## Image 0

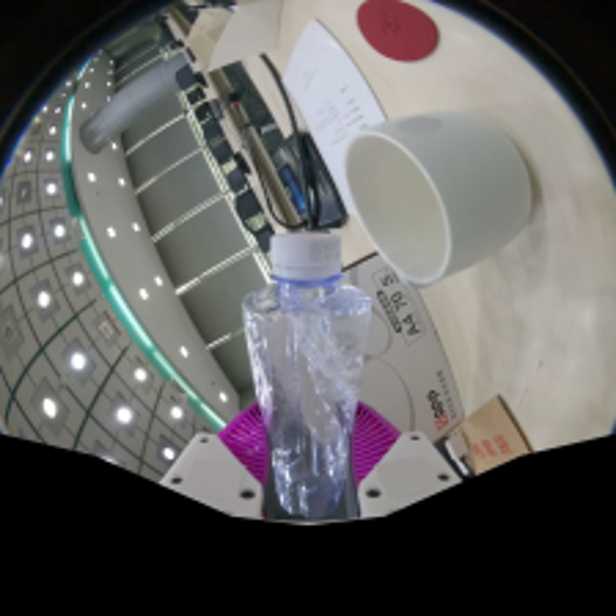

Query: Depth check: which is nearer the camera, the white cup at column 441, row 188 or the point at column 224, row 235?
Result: the white cup at column 441, row 188
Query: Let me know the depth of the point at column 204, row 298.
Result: 491 cm
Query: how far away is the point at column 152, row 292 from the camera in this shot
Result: 365 cm
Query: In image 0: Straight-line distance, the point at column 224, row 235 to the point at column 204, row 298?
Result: 143 cm
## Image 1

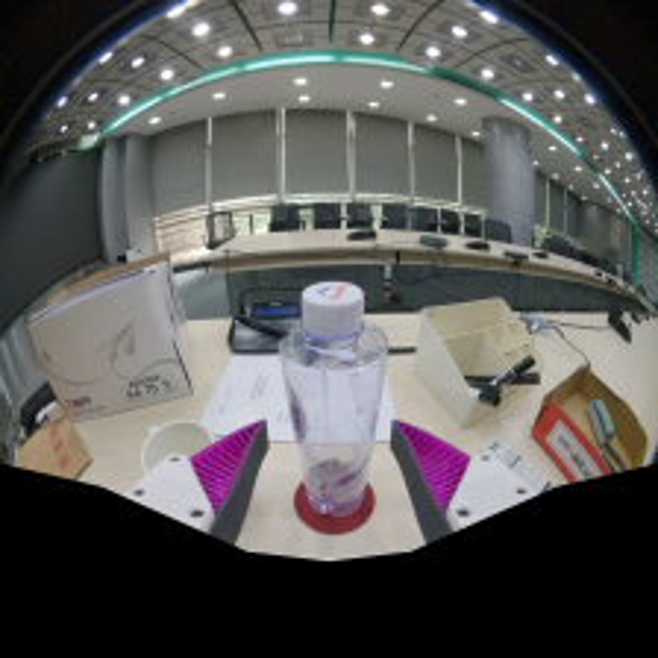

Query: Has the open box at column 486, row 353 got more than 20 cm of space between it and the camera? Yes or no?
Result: yes
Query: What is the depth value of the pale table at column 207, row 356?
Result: 49 cm
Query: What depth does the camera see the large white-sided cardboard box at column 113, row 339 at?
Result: 27 cm
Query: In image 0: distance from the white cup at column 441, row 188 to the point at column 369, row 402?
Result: 29 cm
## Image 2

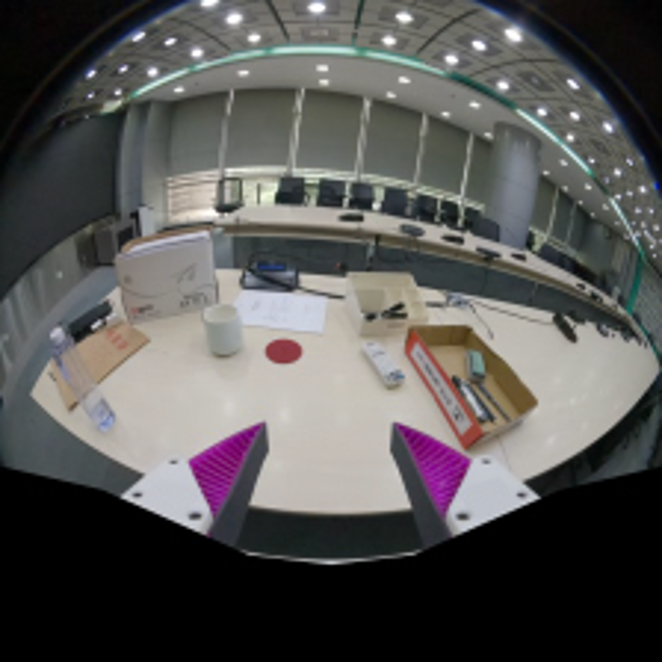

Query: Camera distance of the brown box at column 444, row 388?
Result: 51 cm
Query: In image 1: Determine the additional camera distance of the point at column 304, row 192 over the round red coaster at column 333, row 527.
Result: 428 cm
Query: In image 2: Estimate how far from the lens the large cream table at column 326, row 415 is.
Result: 48 cm
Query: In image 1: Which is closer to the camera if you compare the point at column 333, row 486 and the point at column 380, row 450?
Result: the point at column 333, row 486
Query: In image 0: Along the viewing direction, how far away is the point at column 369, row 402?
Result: 30 cm
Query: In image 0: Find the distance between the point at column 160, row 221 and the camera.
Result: 439 cm
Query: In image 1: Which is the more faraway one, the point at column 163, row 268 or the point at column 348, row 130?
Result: the point at column 348, row 130
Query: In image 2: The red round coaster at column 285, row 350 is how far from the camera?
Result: 63 cm
